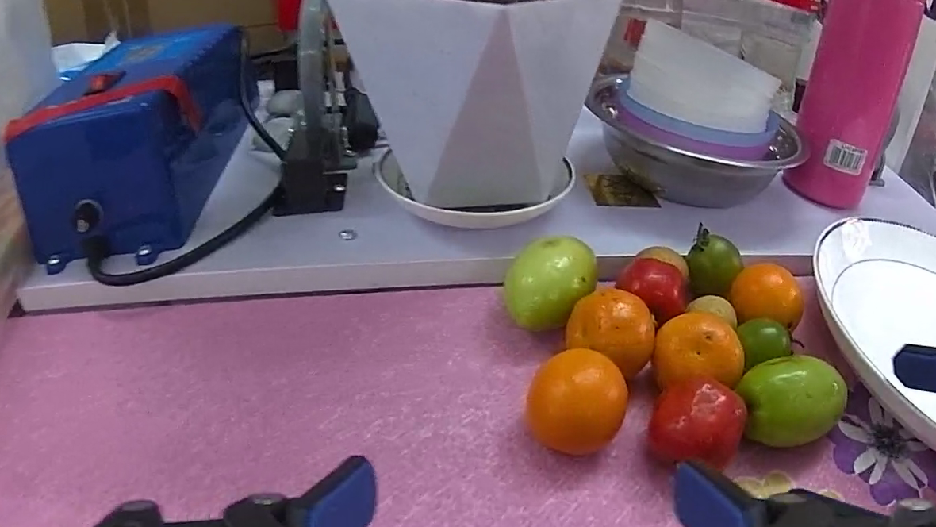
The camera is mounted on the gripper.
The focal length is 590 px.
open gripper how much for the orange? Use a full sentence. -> The span of the orange from edge to edge is 0.036 meters.
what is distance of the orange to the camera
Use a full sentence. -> By my estimate, the orange is 0.203 meters from the camera.
